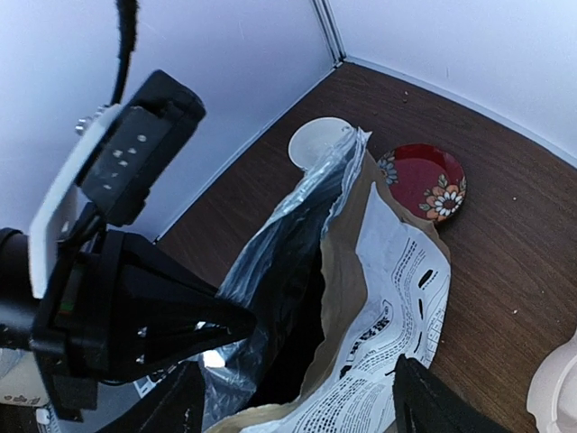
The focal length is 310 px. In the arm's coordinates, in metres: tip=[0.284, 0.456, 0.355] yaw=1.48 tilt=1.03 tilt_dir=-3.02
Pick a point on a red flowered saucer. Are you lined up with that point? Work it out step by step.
Red flowered saucer: pixel (425, 179)
Where the gripper would land if lowered vertically: (356, 382)
Offset right in the picture ≈ 0.118 m
Offset up in the picture ≈ 0.294 m
Picture right, in the arm's axes = (cos(yaw), sin(yaw)) = (cos(1.48), sin(1.48)) = (0.091, 0.996)
Picture up, in the arm's axes = (-sin(yaw), cos(yaw)) = (-0.996, 0.091)
Move = offset right * picture right + offset up * picture up = 0.118 * (0.091, 0.996) + 0.294 * (-0.996, 0.091) = (-0.282, 0.144) m
Goal = tip + move = (0.284, 0.456) + (-0.282, 0.144) = (0.002, 0.600) m
Length of the move = sqrt((-0.282)^2 + 0.144^2) = 0.317 m
Lined up (within 0.02 m)? 0.317 >= 0.02, so no
